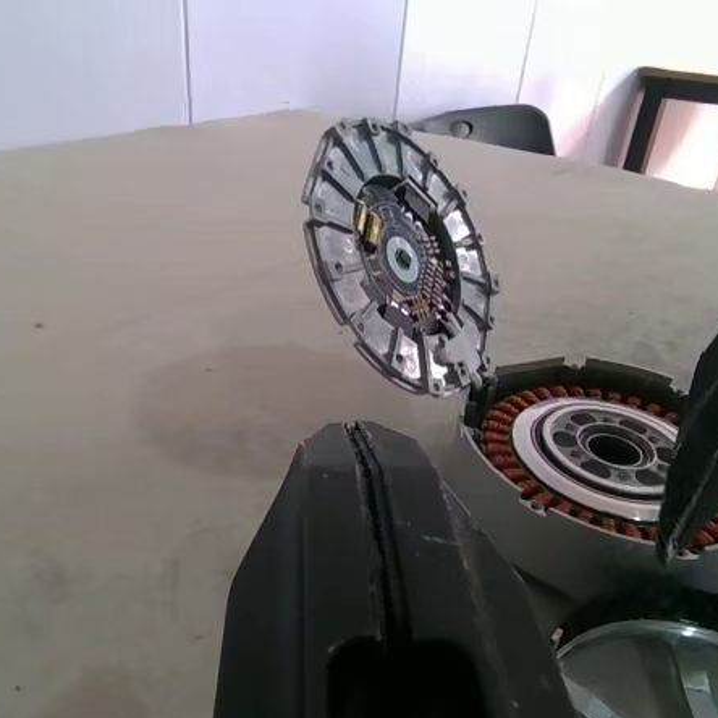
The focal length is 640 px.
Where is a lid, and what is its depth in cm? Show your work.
Location: (395, 243)
Endpoints: (344, 121), (452, 392)
Span in the image = √((452 − 344)² + (392 − 121)²) = 292 px
True span ≈ 8.6 cm
Distance = focal length × true span / span in the image = 640 × 8.6 / 292 = 18.8 cm
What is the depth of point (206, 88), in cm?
70.0
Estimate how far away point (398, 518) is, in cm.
6.9
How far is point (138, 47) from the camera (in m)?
0.63
